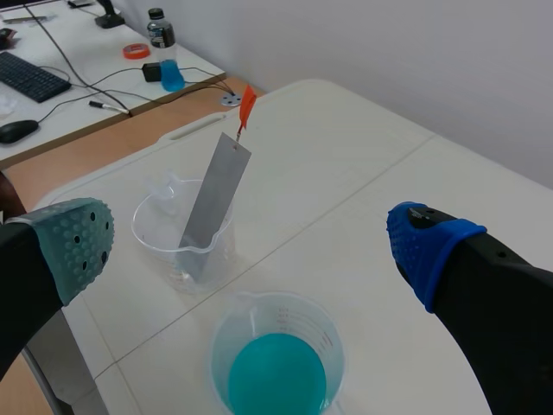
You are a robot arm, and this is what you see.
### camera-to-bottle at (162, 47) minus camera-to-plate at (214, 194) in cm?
62.0cm

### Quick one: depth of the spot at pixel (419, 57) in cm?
62.8cm

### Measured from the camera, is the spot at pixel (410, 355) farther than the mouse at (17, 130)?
no

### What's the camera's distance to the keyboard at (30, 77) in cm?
106.7cm

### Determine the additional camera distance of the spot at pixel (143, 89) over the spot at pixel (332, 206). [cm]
60.0cm

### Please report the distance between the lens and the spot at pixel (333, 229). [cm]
40.9cm

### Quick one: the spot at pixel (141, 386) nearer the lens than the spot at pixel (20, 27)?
yes

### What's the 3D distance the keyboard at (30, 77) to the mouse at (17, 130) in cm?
31.2cm

